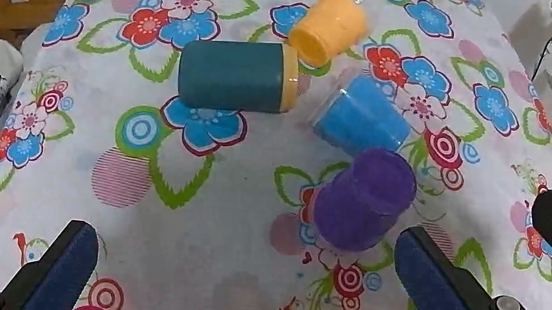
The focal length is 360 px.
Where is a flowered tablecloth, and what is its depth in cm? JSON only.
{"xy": [182, 239], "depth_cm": 28.5}
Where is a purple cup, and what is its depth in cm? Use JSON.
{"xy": [363, 201], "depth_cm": 23.2}
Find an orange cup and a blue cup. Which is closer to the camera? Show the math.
Orange cup: pixel (328, 30), depth ≈ 36.9 cm
Blue cup: pixel (363, 114), depth ≈ 30.0 cm
Depths: 30.0 < 36.9
Closer: blue cup
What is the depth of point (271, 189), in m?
0.32
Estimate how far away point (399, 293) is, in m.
0.27
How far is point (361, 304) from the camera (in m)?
0.26
